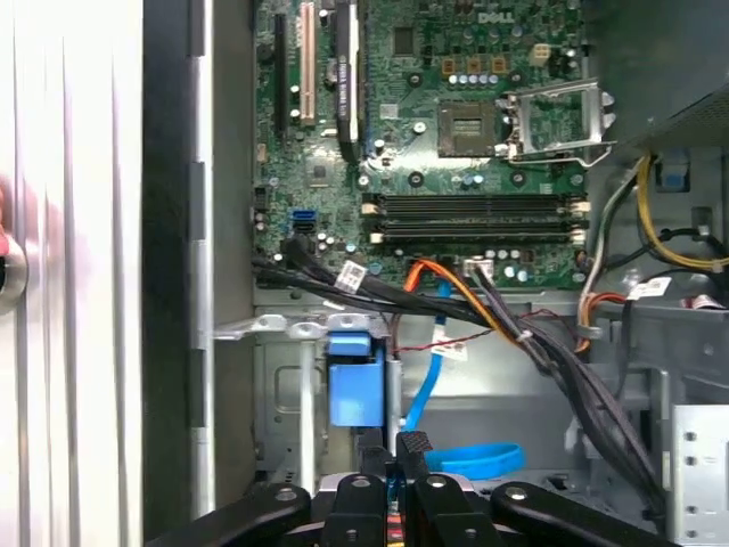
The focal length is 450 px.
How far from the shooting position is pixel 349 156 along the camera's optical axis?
0.298 meters

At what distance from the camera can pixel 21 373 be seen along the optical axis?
358 mm

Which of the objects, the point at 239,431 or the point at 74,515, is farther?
the point at 74,515

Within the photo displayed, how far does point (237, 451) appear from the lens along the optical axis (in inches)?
11.27

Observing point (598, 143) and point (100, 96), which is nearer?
point (598, 143)

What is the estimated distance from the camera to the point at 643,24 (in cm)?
27.2

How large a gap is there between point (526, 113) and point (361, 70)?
0.428ft

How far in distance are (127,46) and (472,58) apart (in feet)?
0.896

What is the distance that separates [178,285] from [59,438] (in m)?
0.276

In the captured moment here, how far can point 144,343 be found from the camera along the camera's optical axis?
17.8cm

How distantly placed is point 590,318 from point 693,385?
94 millimetres

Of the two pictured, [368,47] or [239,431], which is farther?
[368,47]

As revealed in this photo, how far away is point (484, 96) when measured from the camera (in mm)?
334

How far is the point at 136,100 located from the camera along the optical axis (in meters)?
0.359

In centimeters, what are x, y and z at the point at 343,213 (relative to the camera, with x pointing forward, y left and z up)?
(33.2, 1.3, 4.7)

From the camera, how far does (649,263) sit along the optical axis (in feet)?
1.095

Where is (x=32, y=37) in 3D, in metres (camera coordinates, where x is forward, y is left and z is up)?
(0.362, 0.266, 0.195)

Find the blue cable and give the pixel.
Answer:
(427, 384)
